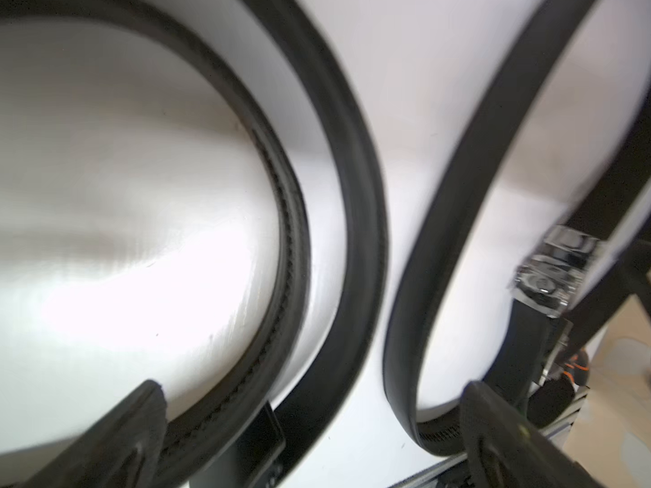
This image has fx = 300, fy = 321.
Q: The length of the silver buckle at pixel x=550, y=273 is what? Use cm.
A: 8.0 centimetres
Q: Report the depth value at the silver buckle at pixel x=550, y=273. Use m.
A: 0.269 metres
